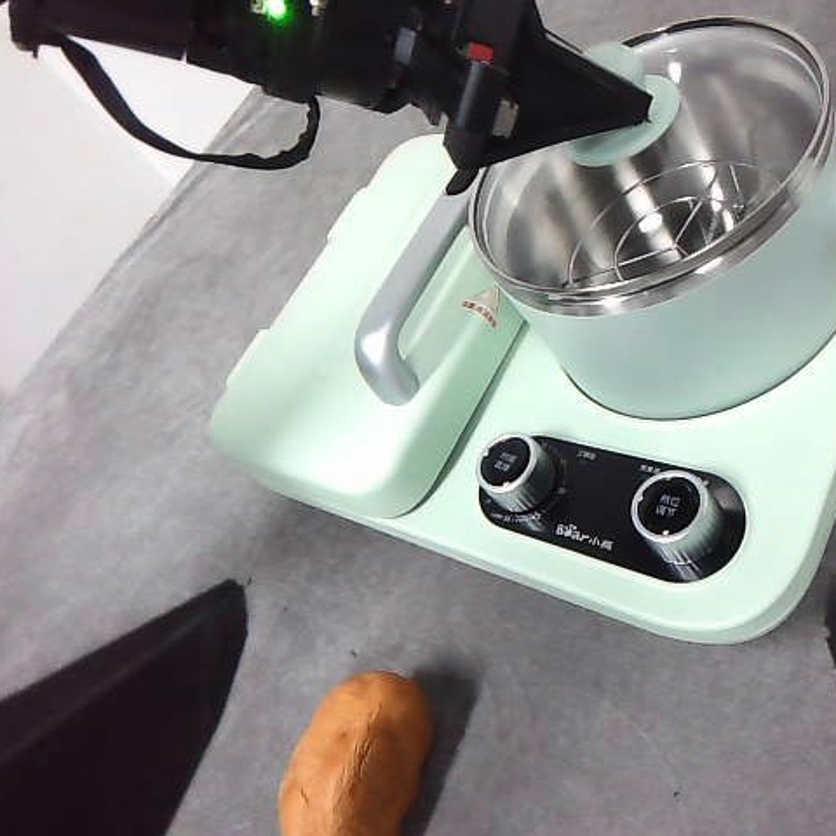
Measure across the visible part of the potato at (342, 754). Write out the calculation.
Actual size ≈ 5.9 cm
Opposite edges: (297, 743), (422, 775)
Apparent size = √((422 − 297)² + (775 − 743)²) = 129 px
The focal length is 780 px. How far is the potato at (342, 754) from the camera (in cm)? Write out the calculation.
Distance from the camera = focal length × actual size ÷ apparent size = 780 × 5.9 ÷ 129 = 35.7 cm
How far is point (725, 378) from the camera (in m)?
0.33
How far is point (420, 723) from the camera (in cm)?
37.1
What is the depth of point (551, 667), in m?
0.38
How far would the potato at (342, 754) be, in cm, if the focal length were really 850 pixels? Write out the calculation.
Distance from the camera = focal length × actual size ÷ apparent size = 850 × 5.9 ÷ 129 = 38.9 cm
